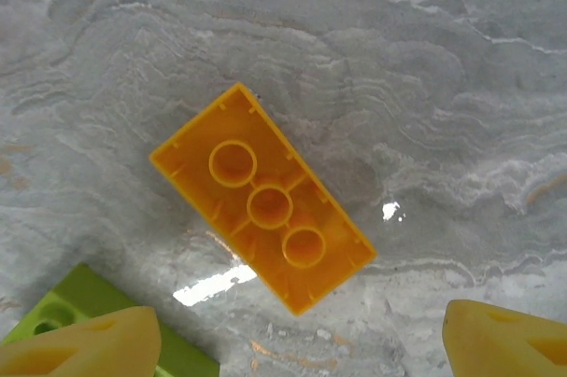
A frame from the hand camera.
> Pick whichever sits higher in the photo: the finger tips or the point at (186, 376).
The finger tips
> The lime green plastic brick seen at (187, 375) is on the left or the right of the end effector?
Left
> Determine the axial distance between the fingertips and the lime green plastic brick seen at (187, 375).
12 millimetres
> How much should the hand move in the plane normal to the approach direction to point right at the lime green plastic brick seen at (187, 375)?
Left: 37 millimetres, then down: 37 millimetres
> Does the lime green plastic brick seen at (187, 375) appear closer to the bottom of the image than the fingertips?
Yes
